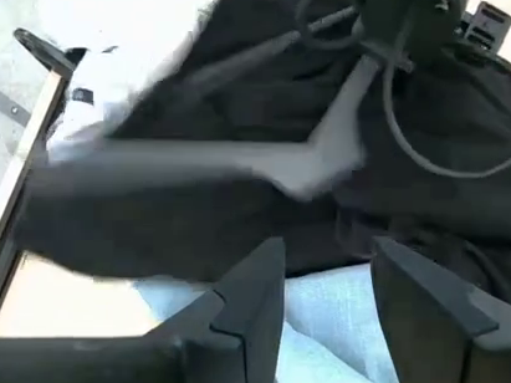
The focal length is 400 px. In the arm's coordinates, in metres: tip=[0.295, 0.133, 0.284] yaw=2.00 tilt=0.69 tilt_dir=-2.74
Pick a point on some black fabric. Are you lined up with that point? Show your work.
Black fabric: pixel (497, 226)
Where the gripper would land if lowered vertically: (304, 307)
Error right in the picture ~ 0.158 m
Error up in the picture ~ 0.062 m
Picture right, in the arm's axes = (cos(yaw), sin(yaw)) = (cos(2.00), sin(2.00)) = (-0.416, 0.909)
Picture up, in the arm's axes = (-sin(yaw), cos(yaw)) = (-0.909, -0.416)
Move = error right * picture right + error up * picture up = 0.158 * (-0.416, 0.909) + 0.062 * (-0.909, -0.416) = (-0.122, 0.118) m
New position = tip + move = (0.295, 0.133) + (-0.122, 0.118) = (0.173, 0.251) m
Length of the move = sqrt((-0.122)**2 + 0.118**2) = 0.170 m
Lined up (within 0.02 m)? 0.170 >= 0.02, so no
